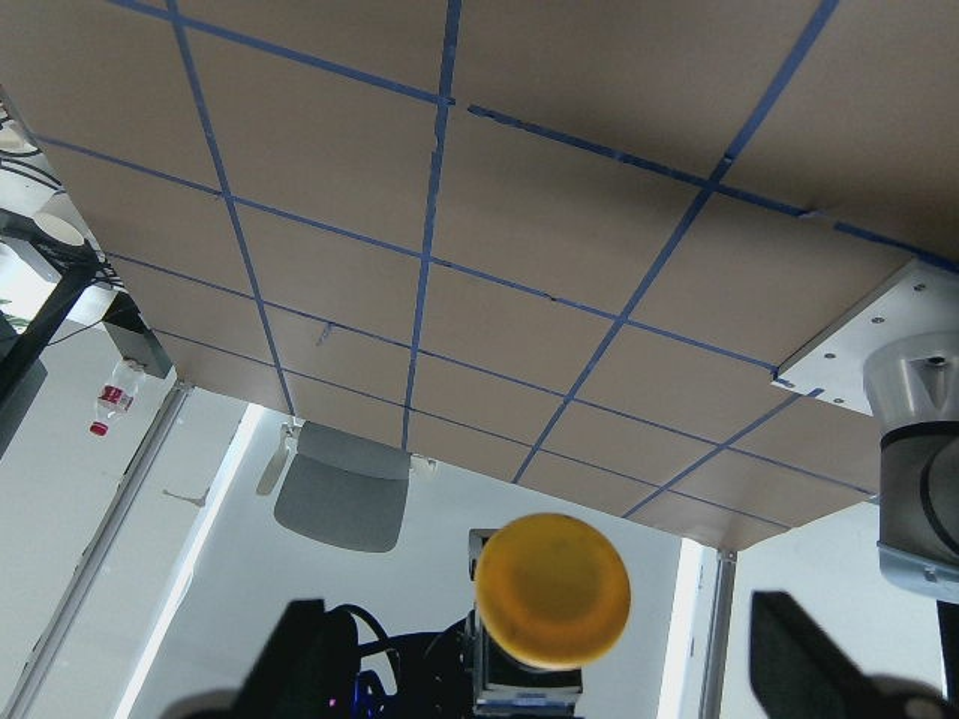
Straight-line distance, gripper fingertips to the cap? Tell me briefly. 1 inch.
